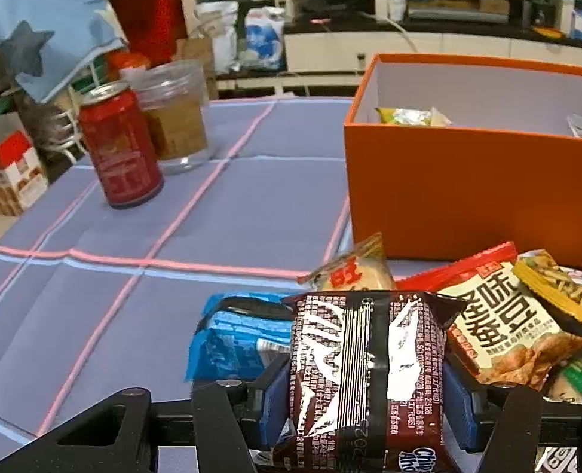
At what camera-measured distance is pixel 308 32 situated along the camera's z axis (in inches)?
58.40

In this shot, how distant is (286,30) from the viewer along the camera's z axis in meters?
1.529

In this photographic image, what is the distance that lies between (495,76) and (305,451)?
0.357m

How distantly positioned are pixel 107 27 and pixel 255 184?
1.153m

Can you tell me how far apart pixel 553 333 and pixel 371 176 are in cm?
14.0

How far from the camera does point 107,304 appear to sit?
316mm

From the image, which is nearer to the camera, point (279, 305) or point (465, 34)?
point (279, 305)

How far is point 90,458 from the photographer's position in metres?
0.067

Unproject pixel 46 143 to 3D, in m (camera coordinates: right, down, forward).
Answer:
(-0.818, -0.307, 1.295)

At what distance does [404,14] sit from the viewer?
1418 mm

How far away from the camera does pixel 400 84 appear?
384mm

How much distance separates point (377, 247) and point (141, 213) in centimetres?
25.1

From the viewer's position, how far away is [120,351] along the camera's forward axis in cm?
27.7

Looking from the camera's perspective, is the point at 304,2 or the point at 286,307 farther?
the point at 304,2

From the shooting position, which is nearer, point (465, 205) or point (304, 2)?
point (465, 205)

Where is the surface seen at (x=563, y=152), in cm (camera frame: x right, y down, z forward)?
(15.3, -5.1, 21.8)

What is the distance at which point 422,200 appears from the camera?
0.875 feet

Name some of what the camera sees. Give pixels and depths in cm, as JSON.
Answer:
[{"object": "tablecloth", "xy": [63, 256], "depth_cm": 37.8}, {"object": "red can", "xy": [118, 146], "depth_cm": 38.7}, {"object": "dark brown snack wrapper", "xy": [367, 363], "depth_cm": 12.7}]
